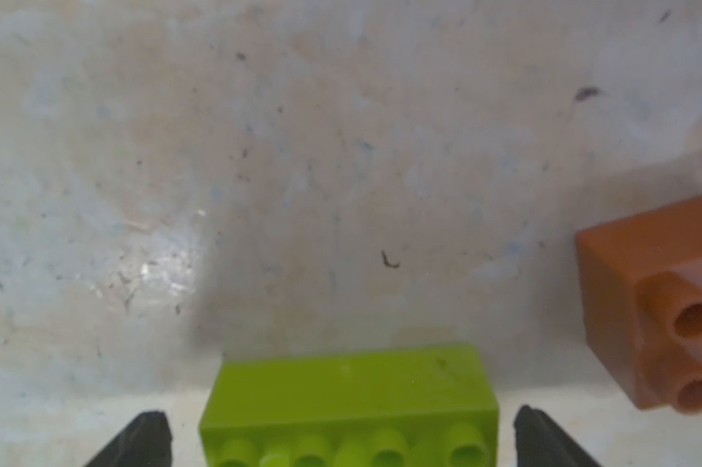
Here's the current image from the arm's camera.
Where's the brown square relative to the claw, left or right?
a) right
b) left
a
Looking through the wrist camera, do I go up or down to face the brown square head-on?
a) up
b) down
a
How far the fingers are from the lime oblong brick, in cm?
0.9 centimetres.
